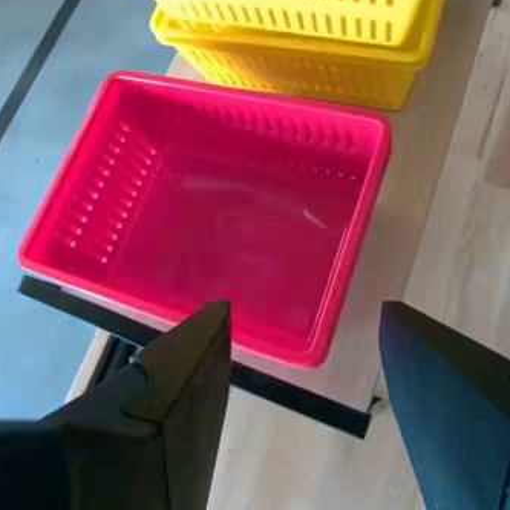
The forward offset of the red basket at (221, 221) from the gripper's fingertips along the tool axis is 17.7 centimeters.
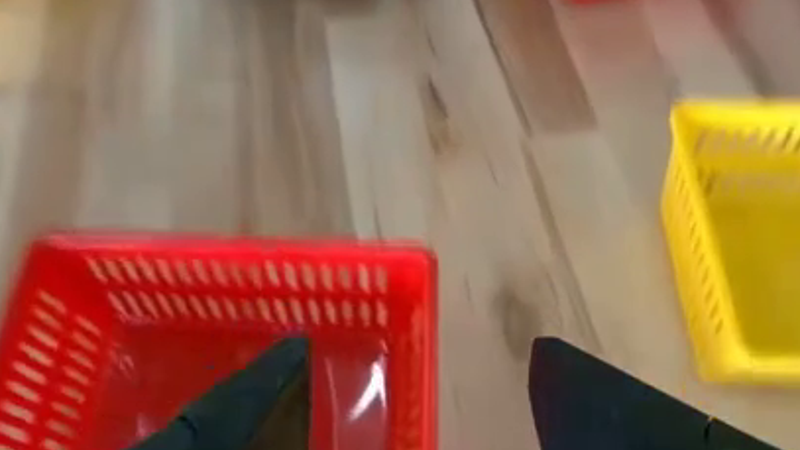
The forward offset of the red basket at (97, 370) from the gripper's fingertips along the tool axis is 13.6 centimeters.
